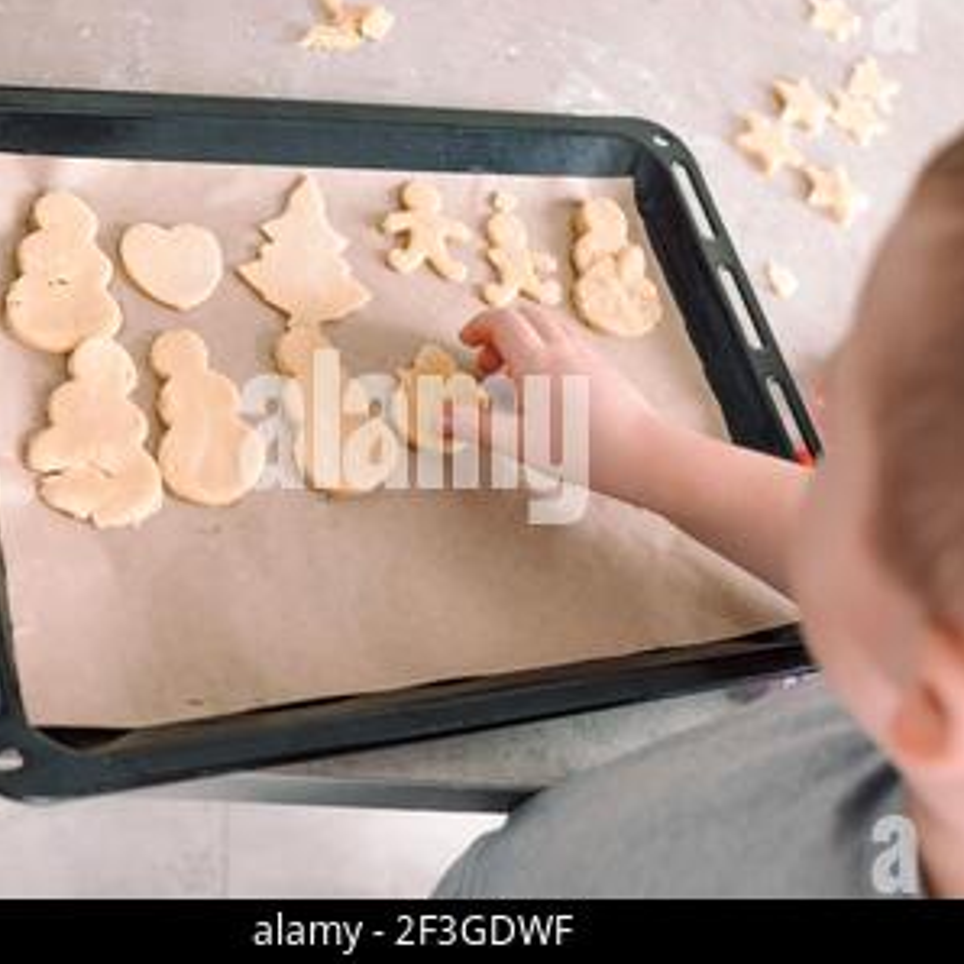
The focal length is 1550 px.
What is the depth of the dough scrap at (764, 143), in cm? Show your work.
Endpoints: (743, 114), (797, 168)
Physical size ≈ 4.6 cm
Apparent size = √((797 − 743)² + (168 − 114)²) = 76 px
Distance from the camera = focal length × physical size ÷ apparent size = 1550 × 4.6 ÷ 76 = 93.8 cm
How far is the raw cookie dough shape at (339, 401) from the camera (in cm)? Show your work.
Endpoints: (283, 334), (390, 482)
Physical size ≈ 8.6 cm
Apparent size = √((390 − 283)² + (482 − 334)²) = 183 px
Distance from the camera = focal length × physical size ÷ apparent size = 1550 × 8.6 ÷ 183 = 72.8 cm
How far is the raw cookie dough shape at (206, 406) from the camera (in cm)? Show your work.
Endpoints: (192, 330), (207, 506)
Physical size ≈ 8.0 cm
Apparent size = √((207 − 192)² + (506 − 330)²) = 177 px
Distance from the camera = focal length × physical size ÷ apparent size = 1550 × 8.0 ÷ 177 = 70.1 cm
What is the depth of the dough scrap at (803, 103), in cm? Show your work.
Endpoints: (774, 106), (829, 106)
Physical size ≈ 3.5 cm
Apparent size = 829 − 774 = 55 px
Distance from the camera = focal length × physical size ÷ apparent size = 1550 × 3.5 ÷ 55 = 98.6 cm
